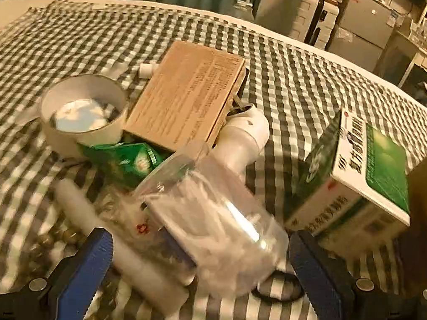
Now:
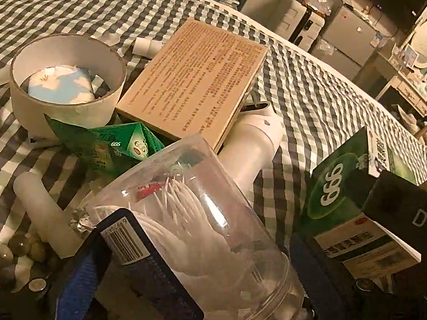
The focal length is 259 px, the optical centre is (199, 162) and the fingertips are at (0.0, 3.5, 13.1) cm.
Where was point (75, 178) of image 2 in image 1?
[96, 184]
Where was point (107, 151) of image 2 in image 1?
[118, 168]
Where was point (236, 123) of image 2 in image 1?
[223, 127]
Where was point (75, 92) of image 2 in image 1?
[92, 119]
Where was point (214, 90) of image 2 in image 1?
[198, 106]
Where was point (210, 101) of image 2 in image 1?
[194, 116]
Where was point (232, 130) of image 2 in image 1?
[219, 134]
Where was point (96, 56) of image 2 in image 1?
[105, 89]
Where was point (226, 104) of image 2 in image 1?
[207, 116]
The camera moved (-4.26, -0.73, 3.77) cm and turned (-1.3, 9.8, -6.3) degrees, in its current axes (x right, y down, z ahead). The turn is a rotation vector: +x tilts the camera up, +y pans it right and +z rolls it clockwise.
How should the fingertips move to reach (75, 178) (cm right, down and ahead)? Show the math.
Match in image 1: (96, 184)
Lens distortion: significant, but it mostly cancels in the depth
Without the rotation = (96, 184) rotated by (1.3, -9.8, 6.3) degrees = (39, 165)
Shift in x = 39 − 75 = -36 px
Pixels from centre = 39 − 199 = -160 px
Depth = (focal length × move right − pixels from centre × move ahead) ÷ shift = (259 × (-4.26) − (-160) × 3.77) ÷ (-36) = (-1103.34 − (-603.2)) ÷ (-36) = -500.14 ÷ (-36) = 13.9 cm
Right of the camera ≈ -7.3 cm
Down from the camera ≈ 0.9 cm
From the fingertips = (right, down, depth) − fingertips = (-7.3, 0.9, 13.9) − (0.0, 3.5, 13.1) = (-7.3, -2.6, 0.8) cm
Between the fingers? no
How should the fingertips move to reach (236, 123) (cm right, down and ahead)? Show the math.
Match in image 1: (223, 127)
Lens distortion: small
Without the rotation = (223, 127) rotated by (1.3, -9.8, 6.3) degrees = (183, 122)
Shift in x = 183 − 236 = -53 px
Pixels from centre = 183 − 199 = -16 px
Depth = (focal length × move right − pixels from centre × move ahead) ÷ shift = (259 × (-4.26) − (-16) × 3.77) ÷ (-53) = (-1103.34 − (-60.32)) ÷ (-53) = -1043.02 ÷ (-53) = 19.7 cm
Right of the camera = (x − centre x) × depth ÷ focal length = (236 − 199) × 19.7 ÷ 259 = 2.8 cm
Down from the camera = (y − centre y) × depth ÷ focal length = (123 − 162) × 19.7 ÷ 259 = -3.0 cm
From the fingertips = (right, down, depth) − fingertips = (2.8, -3.0, 19.7) − (0.0, 3.5, 13.1) = (2.8, -6.5, 6.6) cm
Between the fingers? no
